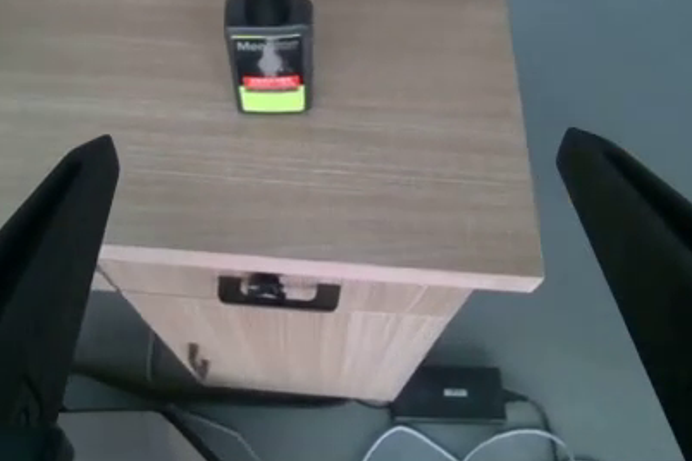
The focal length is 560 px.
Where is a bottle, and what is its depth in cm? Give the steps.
Location: (267, 12)
Edge pixels: (227, 40), (311, 31)
Size in the image = sqrt((311 - 227)^2 + (40 - 31)^2) = 84 px
Physical size: about 6.1 cm
Depth = focal length * physical size / size in the image = 560 * 6.1 / 84 = 40.7 cm
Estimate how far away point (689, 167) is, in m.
1.33
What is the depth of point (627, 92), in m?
1.45
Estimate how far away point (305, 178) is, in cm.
46.0
